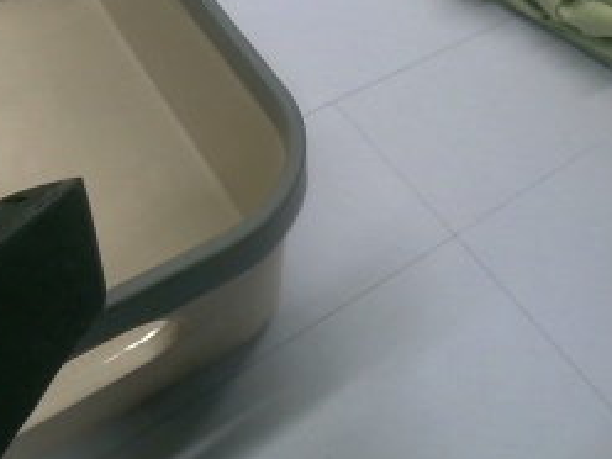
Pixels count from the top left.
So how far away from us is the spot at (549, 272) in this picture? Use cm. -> approximately 22 centimetres
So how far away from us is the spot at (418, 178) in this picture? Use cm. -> approximately 25 centimetres
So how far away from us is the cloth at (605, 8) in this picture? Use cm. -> approximately 27 centimetres
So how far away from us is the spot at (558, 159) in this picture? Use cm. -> approximately 25 centimetres
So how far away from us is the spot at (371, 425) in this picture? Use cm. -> approximately 19 centimetres
